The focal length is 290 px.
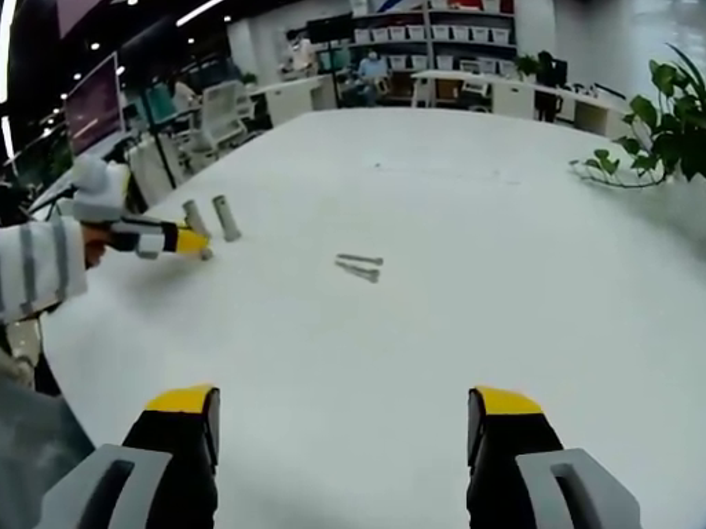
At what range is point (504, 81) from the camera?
6.701 feet

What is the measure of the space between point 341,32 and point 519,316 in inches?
157.25

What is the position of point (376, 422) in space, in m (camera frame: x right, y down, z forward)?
(0.018, 0.111, 0.184)

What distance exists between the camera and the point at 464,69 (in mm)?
3745

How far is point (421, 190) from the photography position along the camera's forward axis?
430 mm

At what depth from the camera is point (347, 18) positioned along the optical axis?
2.733m

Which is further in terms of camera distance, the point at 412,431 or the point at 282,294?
the point at 282,294

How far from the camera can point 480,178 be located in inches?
17.70

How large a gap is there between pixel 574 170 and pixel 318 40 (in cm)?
376.9

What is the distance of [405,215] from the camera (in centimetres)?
38.0

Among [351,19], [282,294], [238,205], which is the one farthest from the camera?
[351,19]

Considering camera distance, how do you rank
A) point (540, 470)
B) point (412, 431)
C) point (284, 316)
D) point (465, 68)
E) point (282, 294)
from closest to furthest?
point (540, 470) < point (412, 431) < point (284, 316) < point (282, 294) < point (465, 68)

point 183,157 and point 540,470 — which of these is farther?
point 183,157

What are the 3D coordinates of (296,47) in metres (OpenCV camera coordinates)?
(-0.828, -3.416, 3.601)

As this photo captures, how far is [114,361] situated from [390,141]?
0.673 m

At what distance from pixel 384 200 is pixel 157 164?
204.4cm

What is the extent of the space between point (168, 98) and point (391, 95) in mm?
4019

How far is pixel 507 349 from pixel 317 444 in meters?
0.167

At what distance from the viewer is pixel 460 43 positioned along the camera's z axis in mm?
3506

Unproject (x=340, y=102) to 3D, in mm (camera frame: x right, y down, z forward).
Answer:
(-147, -2294, 3689)

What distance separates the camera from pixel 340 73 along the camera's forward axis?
360.6cm

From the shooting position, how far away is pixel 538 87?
2.035m

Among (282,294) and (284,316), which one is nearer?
(284,316)
